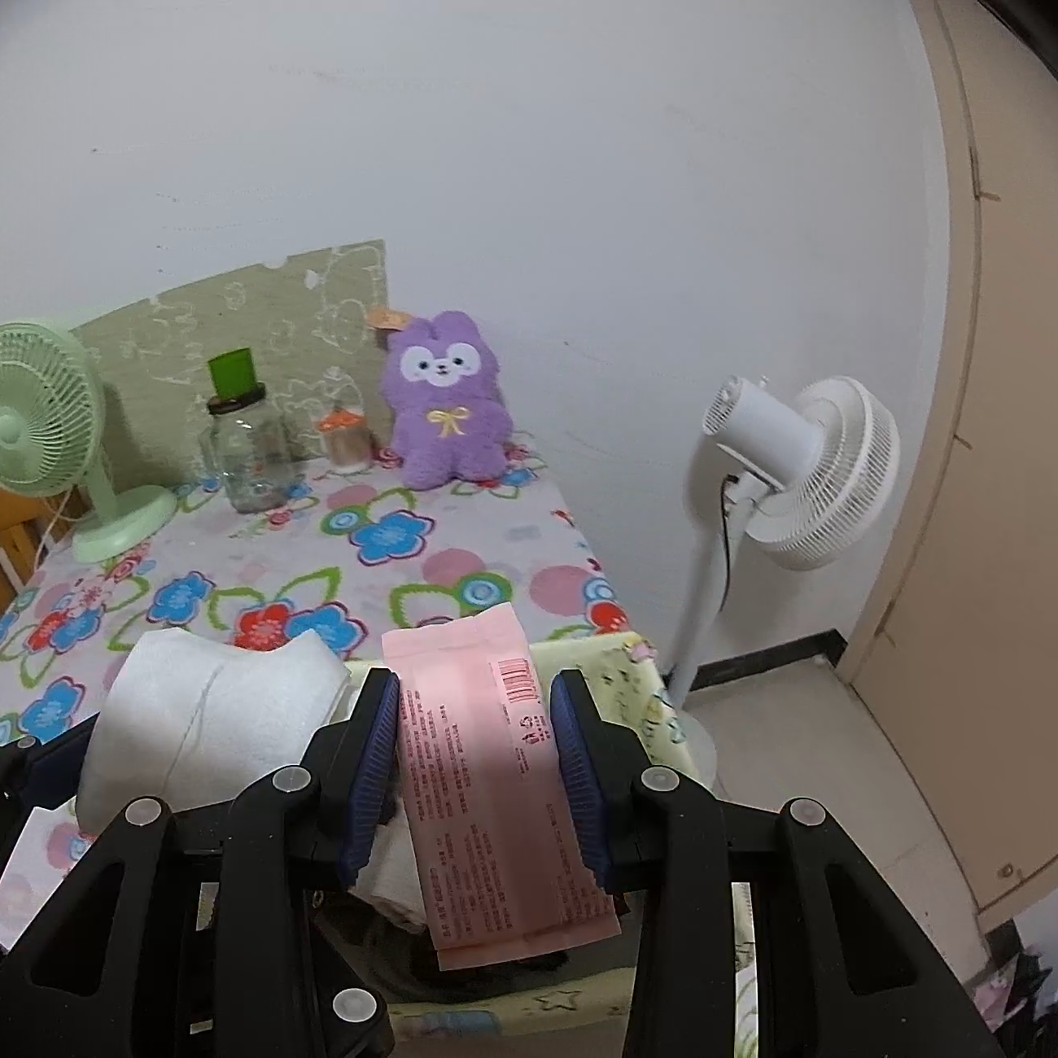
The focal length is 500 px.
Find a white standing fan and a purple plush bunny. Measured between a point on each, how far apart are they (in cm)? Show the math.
White standing fan: pixel (797, 481), depth ≈ 55.9 cm
Purple plush bunny: pixel (447, 408), depth ≈ 53.2 cm
Difference across the image ≈ 46.1 cm
Depth difference = 55.9 - 53.2 = 2.7 cm
Total distance = √(difference across the image² + depth difference²) = √(46.1² + 2.7²) = 46.2 cm
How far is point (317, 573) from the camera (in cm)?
44.5
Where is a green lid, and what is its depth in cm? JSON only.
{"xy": [232, 373], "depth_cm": 47.3}
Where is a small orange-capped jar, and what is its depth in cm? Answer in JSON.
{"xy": [347, 440], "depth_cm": 58.3}
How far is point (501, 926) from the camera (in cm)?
8.3
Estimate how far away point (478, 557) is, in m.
0.445
